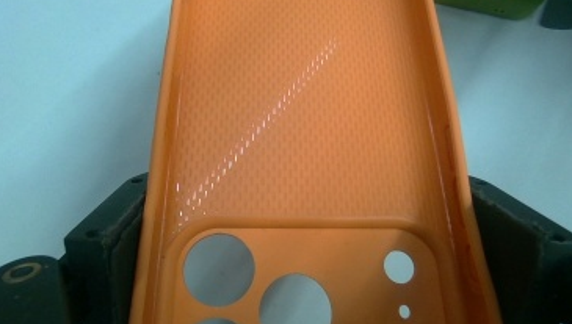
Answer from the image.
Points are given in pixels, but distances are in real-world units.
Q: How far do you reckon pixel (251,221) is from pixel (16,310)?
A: Straight line: 4.4cm.
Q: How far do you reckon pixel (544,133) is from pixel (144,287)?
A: Straight line: 22.4cm.
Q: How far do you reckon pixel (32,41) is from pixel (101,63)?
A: Straight line: 3.6cm.
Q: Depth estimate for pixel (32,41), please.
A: Approximately 16.7cm.
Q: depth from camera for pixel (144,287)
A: I'd estimate 6.7cm.
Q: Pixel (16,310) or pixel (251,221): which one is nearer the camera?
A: Pixel (16,310) is in front.
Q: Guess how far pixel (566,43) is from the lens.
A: The camera is 22.2cm from pixel (566,43).
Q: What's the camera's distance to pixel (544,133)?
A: 19.9cm from the camera.
